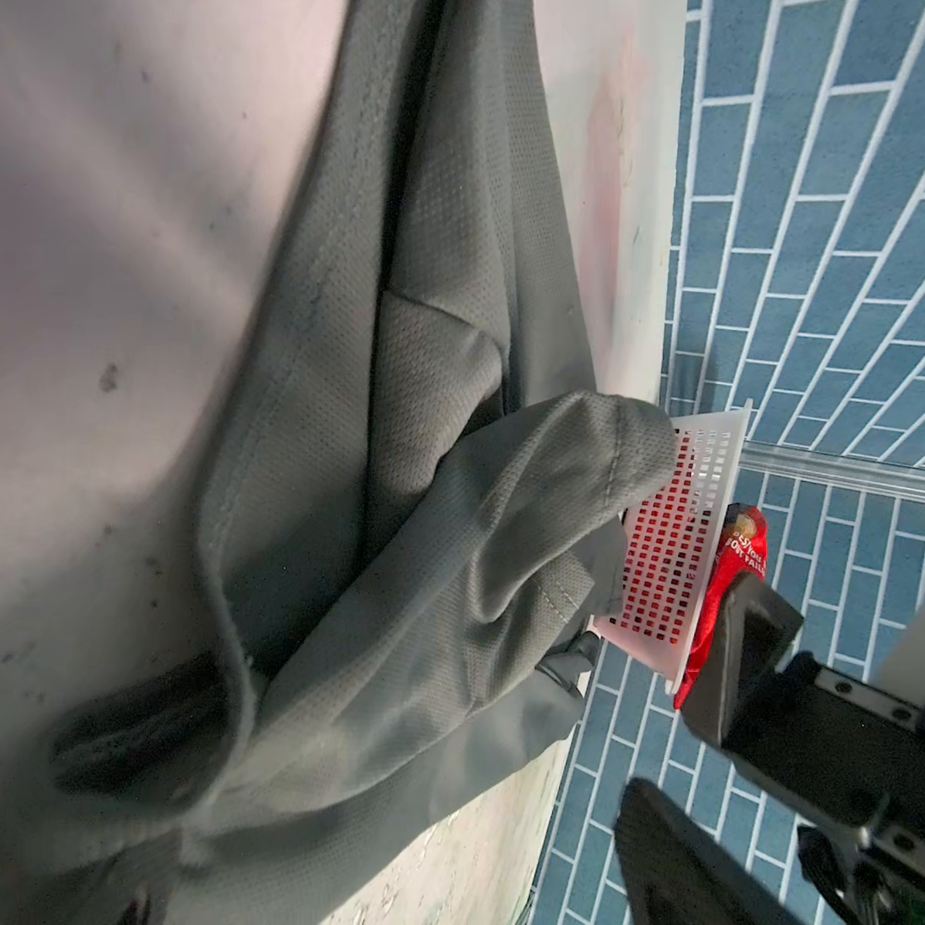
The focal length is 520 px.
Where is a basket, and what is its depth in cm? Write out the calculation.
Position in the image: (672, 524)
Endpoints: (636, 658), (701, 415)
Size in the image = √((701 - 636)² + (658 - 415)²) = 252 px
Physical size ≈ 30.3 cm
Distance from the camera = focal length × physical size / size in the image = 520 × 30.3 / 252 = 62.5 cm
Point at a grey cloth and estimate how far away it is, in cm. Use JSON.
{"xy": [425, 476], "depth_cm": 12.8}
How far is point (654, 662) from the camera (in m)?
0.61
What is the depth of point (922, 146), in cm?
38.6
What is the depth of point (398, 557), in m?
0.12
